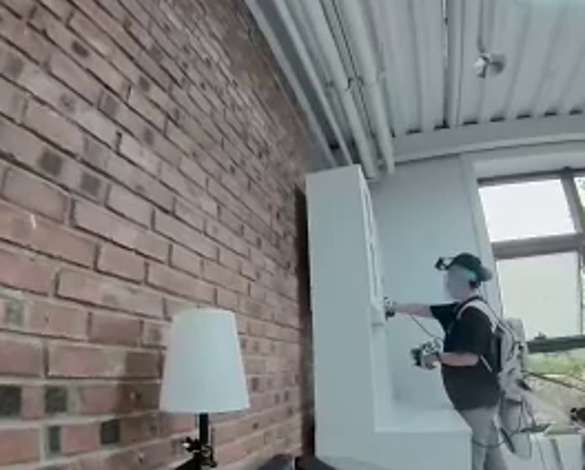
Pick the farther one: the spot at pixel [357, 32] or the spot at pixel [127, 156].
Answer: Looking at the spot at pixel [357, 32] and the spot at pixel [127, 156], the one further back is the spot at pixel [357, 32].
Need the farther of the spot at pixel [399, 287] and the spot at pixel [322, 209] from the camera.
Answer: Comparing the spot at pixel [399, 287] with the spot at pixel [322, 209], the object at greater depth is the spot at pixel [399, 287].
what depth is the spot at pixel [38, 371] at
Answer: Seen from the camera, the spot at pixel [38, 371] lies at a depth of 1.2 ft.
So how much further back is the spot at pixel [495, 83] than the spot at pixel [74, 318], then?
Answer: Along the optical axis, the spot at pixel [495, 83] lies beyond the spot at pixel [74, 318] by 5.8 ft.
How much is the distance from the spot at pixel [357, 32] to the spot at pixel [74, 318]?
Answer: The straight-line distance between the spot at pixel [357, 32] and the spot at pixel [74, 318] is 5.4 ft.
